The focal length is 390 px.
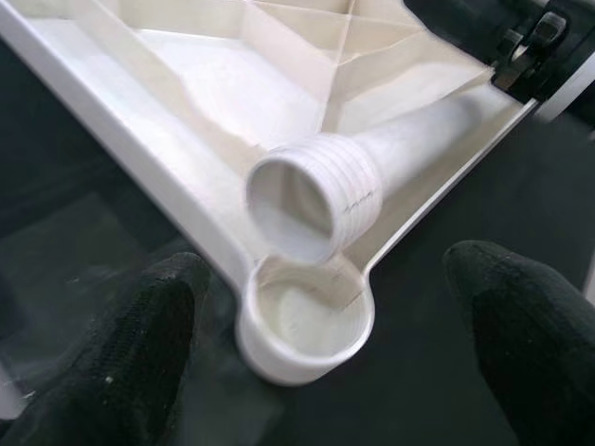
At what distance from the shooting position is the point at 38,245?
0.595ft

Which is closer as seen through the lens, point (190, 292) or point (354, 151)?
point (190, 292)

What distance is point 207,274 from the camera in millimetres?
98

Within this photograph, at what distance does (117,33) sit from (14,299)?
19.2 cm

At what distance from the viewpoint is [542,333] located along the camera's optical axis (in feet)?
0.214

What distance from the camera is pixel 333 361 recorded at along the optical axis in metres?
0.153

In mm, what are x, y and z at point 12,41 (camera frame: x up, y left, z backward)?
(116, 181, -243)

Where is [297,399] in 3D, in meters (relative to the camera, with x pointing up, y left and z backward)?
(-0.077, 0.000, -0.167)

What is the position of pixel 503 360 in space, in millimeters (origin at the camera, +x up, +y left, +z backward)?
(-27, -41, -75)

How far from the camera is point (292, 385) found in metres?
0.175

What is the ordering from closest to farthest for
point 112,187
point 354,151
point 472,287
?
point 472,287 < point 354,151 < point 112,187

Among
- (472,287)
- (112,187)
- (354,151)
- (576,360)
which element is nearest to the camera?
(576,360)

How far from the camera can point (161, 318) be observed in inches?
2.79

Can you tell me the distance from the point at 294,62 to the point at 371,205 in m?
0.202

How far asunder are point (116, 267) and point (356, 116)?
19.6 centimetres

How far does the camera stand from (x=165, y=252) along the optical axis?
7.59 inches

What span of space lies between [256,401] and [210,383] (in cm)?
2.1

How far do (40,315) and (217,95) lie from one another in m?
0.178

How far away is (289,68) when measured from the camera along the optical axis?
301 millimetres

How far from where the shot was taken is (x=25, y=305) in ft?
0.548

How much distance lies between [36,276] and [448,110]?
0.744 ft

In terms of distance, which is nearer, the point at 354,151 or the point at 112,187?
the point at 354,151
